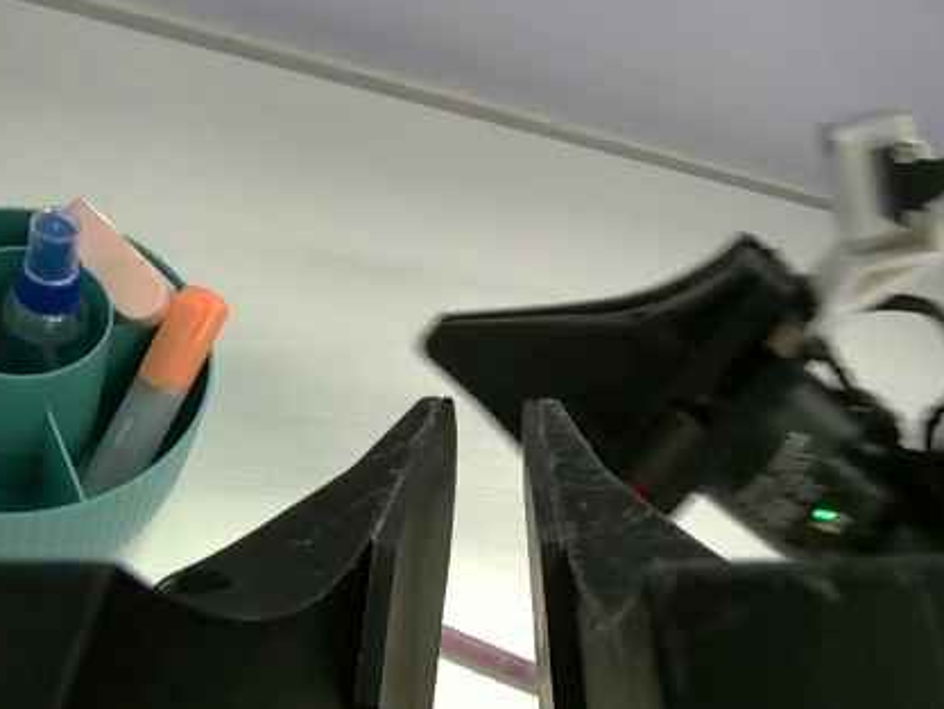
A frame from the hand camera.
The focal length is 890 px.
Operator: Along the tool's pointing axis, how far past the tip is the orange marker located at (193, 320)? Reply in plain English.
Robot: In the gripper's forward direction, the gap from the tips to the orange marker located at (193, 320) measures 5.9 inches.
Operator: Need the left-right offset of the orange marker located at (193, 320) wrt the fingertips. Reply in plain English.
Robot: In the left-right direction, the orange marker located at (193, 320) is displaced from the claw by 5.1 inches to the left.
